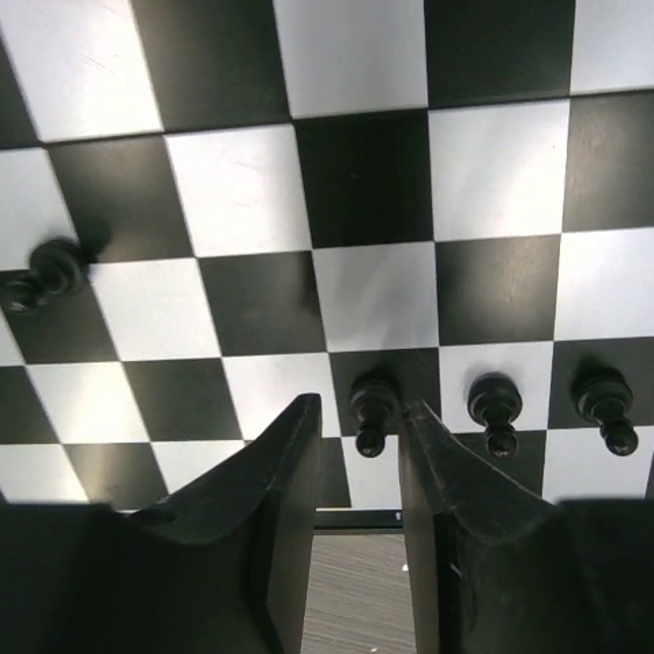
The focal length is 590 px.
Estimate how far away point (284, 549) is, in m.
0.086
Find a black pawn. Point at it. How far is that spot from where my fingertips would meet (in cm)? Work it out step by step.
Where the fingertips would meet: pixel (355, 406), depth ≈ 14.9 cm
Black pawn: pixel (372, 409), depth ≈ 17.3 cm
Ahead = object depth - fingertip depth = 17.3 - 14.9 = 2.4 cm
Right of the fingertips ≈ 0.5 cm
Down from the fingertips ≈ 0.4 cm
Distance = √(ahead² + right² + down²) = √(2.4² + 0.5² + 0.4²) = 2.5 cm
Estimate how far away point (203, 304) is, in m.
0.164
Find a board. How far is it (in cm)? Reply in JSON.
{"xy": [342, 176], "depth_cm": 14.3}
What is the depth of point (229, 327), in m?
0.167
